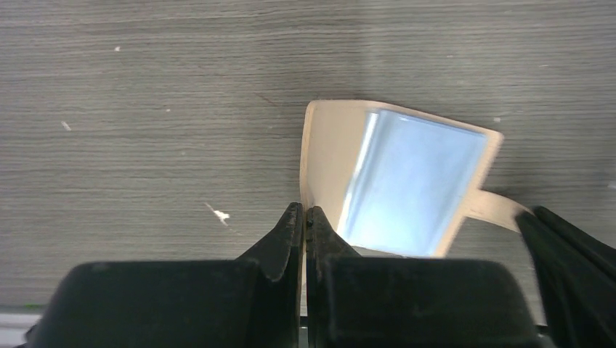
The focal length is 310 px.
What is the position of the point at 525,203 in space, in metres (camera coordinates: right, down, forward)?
(0.150, 0.019, 0.214)

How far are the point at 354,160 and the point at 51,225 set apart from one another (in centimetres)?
24.6

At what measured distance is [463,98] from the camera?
18.9 centimetres

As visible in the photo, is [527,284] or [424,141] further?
[527,284]

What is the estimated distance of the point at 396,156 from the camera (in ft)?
0.665

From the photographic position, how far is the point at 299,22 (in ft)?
0.586

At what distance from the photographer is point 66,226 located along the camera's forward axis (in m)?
0.249

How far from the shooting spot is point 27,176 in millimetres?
232

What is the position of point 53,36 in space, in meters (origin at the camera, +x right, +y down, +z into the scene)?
(-0.156, -0.086, 0.190)

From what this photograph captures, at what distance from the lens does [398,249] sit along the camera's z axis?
23.0 centimetres

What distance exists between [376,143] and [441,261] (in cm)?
17.1

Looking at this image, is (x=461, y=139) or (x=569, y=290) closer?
(x=569, y=290)

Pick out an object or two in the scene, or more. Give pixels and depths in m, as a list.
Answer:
- card holder (399, 177): 0.208 m

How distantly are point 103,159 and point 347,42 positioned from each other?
0.186 metres

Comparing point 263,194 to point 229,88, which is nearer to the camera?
point 229,88

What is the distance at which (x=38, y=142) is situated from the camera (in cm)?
22.0

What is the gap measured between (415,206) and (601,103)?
12.3 centimetres

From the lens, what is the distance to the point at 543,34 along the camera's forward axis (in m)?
0.173
